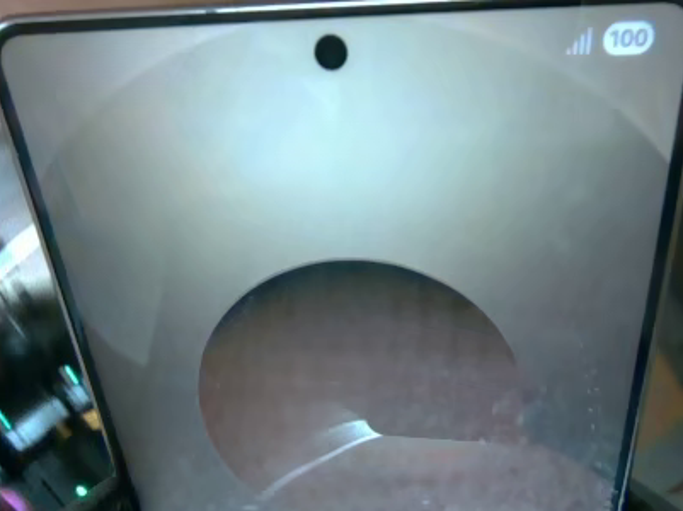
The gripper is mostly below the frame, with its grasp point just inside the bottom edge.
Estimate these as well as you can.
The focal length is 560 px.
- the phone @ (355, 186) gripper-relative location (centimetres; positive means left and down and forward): (0.3, -5.5, -0.3)
